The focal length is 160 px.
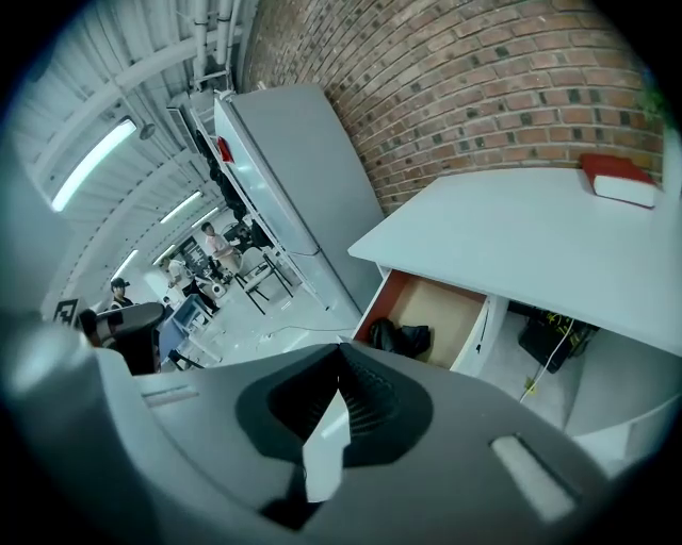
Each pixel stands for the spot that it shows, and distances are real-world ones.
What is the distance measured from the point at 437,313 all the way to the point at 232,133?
1.004 m

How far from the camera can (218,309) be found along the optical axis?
323.0 centimetres

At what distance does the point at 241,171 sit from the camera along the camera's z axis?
715 mm

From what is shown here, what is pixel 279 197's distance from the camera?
613mm

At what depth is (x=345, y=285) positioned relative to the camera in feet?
2.867

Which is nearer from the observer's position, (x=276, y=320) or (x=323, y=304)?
(x=323, y=304)

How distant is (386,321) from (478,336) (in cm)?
26.5

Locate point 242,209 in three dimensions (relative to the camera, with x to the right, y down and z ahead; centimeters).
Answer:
(-107.8, -62.1, 152.2)

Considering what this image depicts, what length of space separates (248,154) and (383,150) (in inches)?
25.72

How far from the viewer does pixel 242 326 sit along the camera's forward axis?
2.003m

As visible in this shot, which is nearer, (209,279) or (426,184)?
(426,184)

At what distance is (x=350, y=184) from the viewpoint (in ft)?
2.626

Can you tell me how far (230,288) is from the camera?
13.537 ft

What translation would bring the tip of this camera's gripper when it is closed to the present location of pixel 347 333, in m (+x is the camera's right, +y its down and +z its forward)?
(0.047, 0.443, 1.031)

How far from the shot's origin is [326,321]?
1.340 m

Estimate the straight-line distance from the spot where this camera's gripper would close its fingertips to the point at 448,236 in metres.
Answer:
0.301

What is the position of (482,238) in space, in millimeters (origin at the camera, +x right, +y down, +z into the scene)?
(246, -49, 230)

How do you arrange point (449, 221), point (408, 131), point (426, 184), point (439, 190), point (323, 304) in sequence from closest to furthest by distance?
1. point (449, 221)
2. point (439, 190)
3. point (408, 131)
4. point (426, 184)
5. point (323, 304)

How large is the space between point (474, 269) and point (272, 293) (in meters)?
2.573

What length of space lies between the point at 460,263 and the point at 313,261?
26.23 inches

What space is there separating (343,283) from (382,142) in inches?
30.89

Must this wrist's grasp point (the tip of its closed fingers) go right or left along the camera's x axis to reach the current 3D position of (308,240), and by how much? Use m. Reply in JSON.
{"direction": "left", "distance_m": 0.147}

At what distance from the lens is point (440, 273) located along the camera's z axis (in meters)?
0.227

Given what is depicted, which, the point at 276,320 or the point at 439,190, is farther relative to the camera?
the point at 276,320

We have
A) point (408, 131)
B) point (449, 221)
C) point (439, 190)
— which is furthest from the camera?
point (408, 131)

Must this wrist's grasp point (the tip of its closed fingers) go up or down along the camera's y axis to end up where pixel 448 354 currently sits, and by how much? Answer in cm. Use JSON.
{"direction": "down", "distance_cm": 17.3}

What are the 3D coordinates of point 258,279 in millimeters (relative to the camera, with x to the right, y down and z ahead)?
(-1030, 157, 1842)
